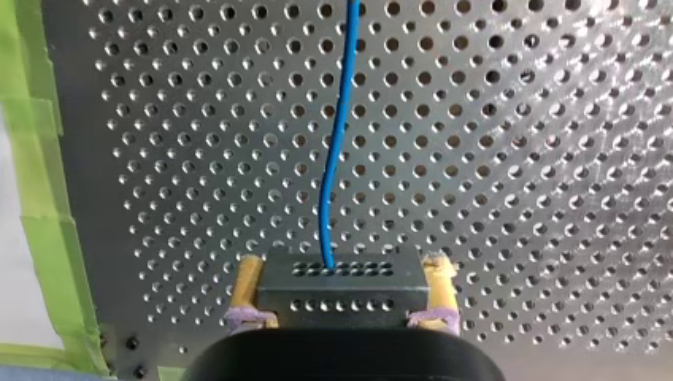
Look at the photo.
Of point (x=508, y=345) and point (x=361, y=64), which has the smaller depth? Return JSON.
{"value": "point (x=361, y=64)"}
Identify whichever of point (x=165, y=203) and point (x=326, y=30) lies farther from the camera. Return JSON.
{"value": "point (x=165, y=203)"}
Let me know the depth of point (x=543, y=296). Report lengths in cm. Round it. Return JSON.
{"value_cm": 34}
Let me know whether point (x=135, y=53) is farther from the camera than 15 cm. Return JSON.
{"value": true}
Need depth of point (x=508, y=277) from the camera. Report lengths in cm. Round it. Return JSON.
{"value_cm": 34}
